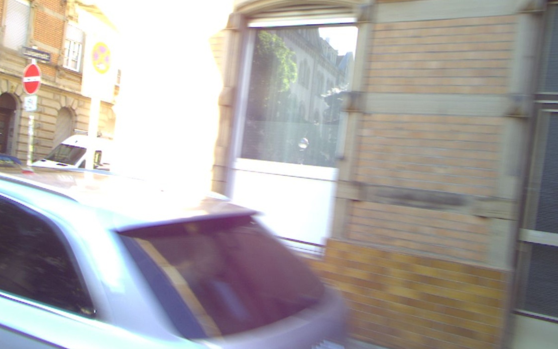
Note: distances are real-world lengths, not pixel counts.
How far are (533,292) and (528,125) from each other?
56.3 inches

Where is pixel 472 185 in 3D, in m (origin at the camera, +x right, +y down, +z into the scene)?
(1.74, 0.10, 4.72)

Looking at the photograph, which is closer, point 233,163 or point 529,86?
point 529,86

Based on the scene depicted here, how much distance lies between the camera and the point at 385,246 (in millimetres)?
5008

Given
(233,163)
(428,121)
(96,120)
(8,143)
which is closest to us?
(428,121)

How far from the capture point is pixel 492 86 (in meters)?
4.73

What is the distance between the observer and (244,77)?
6059 millimetres

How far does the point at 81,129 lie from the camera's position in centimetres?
2272

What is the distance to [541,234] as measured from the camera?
464 centimetres

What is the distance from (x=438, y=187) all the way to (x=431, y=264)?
0.70 metres

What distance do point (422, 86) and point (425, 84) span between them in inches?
1.4

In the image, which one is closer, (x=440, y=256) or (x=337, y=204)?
(x=440, y=256)

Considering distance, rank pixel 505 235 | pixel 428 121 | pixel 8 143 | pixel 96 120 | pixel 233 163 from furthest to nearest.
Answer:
1. pixel 96 120
2. pixel 8 143
3. pixel 233 163
4. pixel 428 121
5. pixel 505 235

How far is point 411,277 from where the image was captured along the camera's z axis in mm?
4766

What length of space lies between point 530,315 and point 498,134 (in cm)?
157

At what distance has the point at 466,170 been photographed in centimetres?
474

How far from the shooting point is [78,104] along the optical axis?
2244 cm

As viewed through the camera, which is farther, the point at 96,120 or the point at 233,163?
the point at 96,120

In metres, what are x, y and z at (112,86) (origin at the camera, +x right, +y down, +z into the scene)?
(-2.23, -1.13, 6.39)

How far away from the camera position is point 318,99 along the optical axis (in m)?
6.06

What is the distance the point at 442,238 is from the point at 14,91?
19.4m

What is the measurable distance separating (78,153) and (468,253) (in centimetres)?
1769

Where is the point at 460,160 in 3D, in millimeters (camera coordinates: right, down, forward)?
(1647, -116, 4766)
